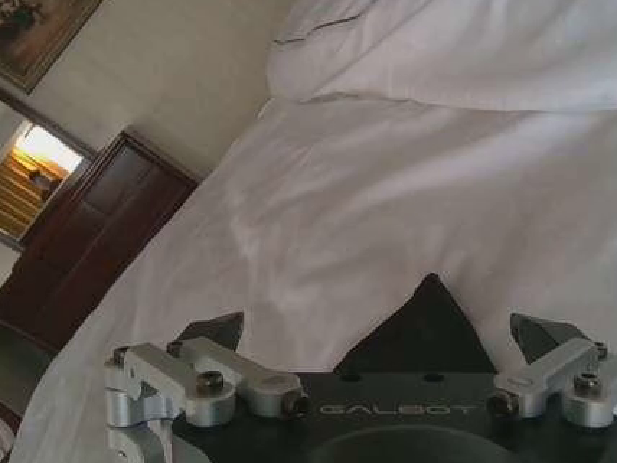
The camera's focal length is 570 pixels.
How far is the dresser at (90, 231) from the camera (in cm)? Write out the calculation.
Physical size ≈ 116.9 cm
Opposite edges: (9, 329), (156, 153)
Size in the image = sqrt((156 - 9)^2 + (329 - 153)^2) = 229 px
Depth = focal length * physical size / size in the image = 570 * 116.9 / 229 = 291.0 cm
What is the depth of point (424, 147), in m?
0.547
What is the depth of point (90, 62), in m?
3.199
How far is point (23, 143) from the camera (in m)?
3.129
